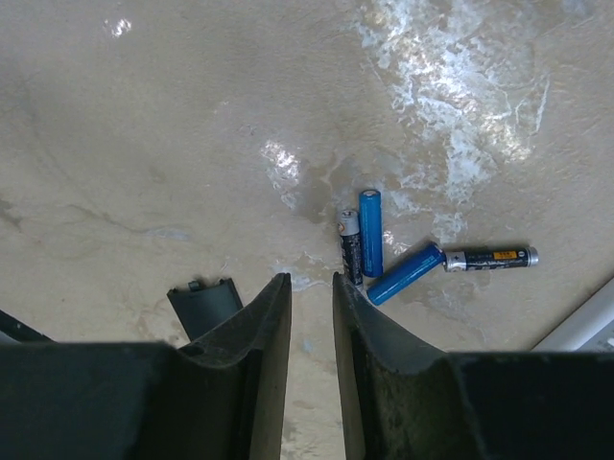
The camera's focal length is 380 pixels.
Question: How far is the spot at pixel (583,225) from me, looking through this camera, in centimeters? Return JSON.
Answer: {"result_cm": 17.6}

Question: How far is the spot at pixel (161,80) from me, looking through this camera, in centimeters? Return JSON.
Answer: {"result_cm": 16.5}

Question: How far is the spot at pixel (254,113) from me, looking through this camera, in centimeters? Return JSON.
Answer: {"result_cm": 16.8}

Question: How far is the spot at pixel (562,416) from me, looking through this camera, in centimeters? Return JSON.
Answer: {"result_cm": 3.0}

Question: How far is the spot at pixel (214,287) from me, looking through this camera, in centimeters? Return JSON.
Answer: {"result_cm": 20.3}

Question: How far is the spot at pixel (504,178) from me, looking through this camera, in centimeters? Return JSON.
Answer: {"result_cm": 17.0}

